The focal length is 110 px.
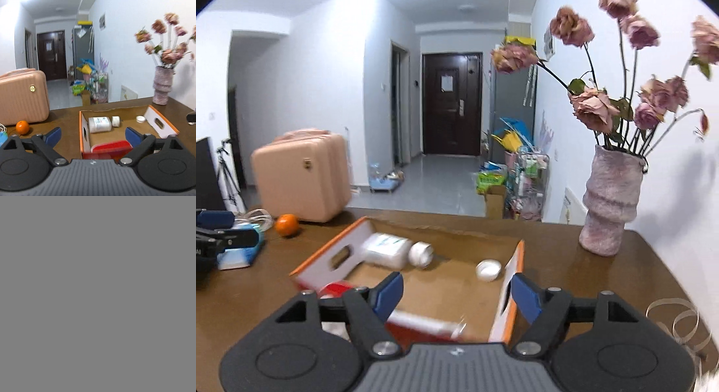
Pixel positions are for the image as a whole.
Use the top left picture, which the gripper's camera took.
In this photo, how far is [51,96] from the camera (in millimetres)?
2912

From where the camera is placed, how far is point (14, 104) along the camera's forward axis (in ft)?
1.308

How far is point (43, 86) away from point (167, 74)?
658mm

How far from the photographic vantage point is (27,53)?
9.515 ft

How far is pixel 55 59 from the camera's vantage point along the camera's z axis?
165.61 inches

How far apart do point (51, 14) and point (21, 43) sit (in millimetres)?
1727

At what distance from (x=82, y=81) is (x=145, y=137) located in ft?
9.549

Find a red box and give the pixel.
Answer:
(111, 148)

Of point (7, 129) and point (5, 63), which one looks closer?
point (7, 129)

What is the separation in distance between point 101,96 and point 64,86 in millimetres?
1909

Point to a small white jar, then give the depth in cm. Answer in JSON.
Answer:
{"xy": [141, 119], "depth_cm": 48.5}

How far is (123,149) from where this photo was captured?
0.885 ft

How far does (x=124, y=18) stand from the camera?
121.6 centimetres

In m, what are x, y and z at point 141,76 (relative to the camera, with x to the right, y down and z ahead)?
(0.488, -0.243, 1.184)

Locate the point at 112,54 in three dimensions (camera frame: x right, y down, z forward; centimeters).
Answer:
(25.7, -75.0, 182.0)

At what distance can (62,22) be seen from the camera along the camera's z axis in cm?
365.4

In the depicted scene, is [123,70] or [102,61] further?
[102,61]

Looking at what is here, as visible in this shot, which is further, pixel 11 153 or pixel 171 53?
pixel 171 53

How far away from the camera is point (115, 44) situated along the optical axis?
1.666m

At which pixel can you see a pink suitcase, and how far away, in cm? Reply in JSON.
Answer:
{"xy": [19, 98], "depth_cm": 39.7}
